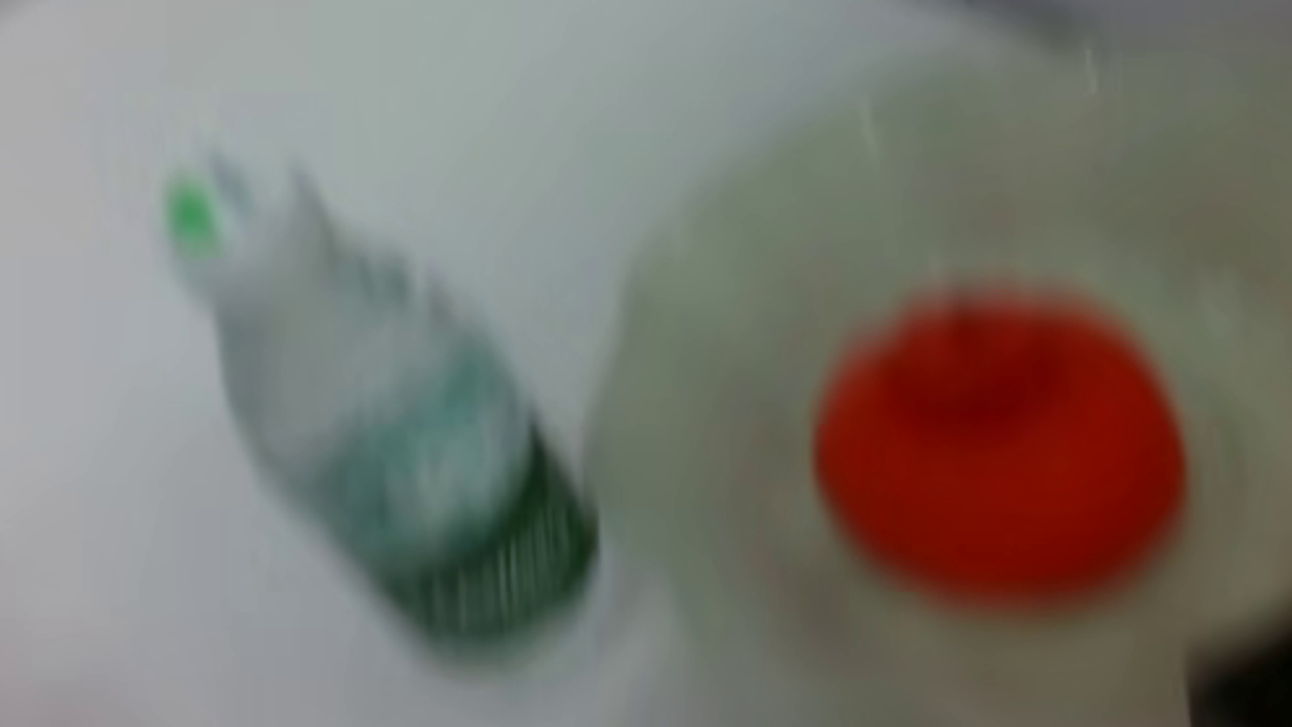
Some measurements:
In the real world, how wide is the orange? -> Roughly 3.2 inches.
Tell me which of the plate and the orange is more distant from the lens. -> The plate.
